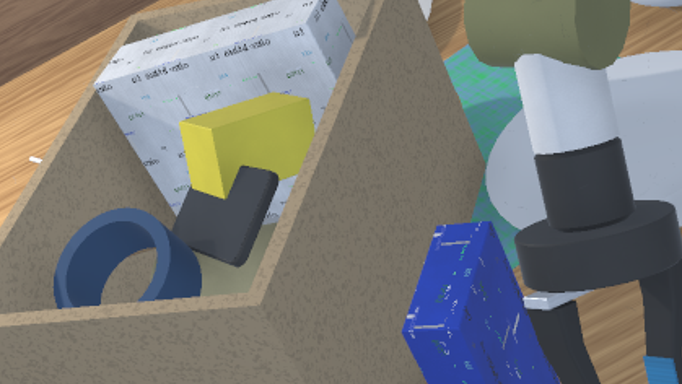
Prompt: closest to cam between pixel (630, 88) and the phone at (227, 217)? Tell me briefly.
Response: The phone at (227, 217) is nearer.

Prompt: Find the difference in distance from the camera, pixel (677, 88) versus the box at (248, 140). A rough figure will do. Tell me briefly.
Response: 191 mm.

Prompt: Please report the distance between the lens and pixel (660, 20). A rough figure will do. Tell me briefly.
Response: Around 1302 mm.

